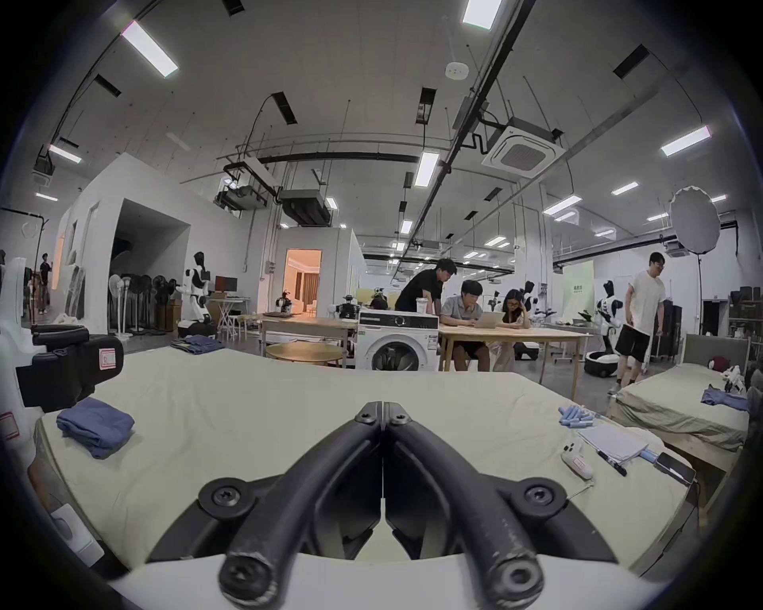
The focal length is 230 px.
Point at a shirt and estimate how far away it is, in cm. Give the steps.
Pixel: (427, 280)
Endpoints: (396, 303), (438, 280)
Size in pixels = √((438 - 396)² + (303 - 280)²) = 48 px
Real size ≈ 53.8 cm
Distance = focal length × real size / size in pixels = 230 × 53.8 / 48 = 257.8 cm
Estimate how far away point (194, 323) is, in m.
2.90
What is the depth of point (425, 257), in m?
9.08
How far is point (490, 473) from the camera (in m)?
0.35
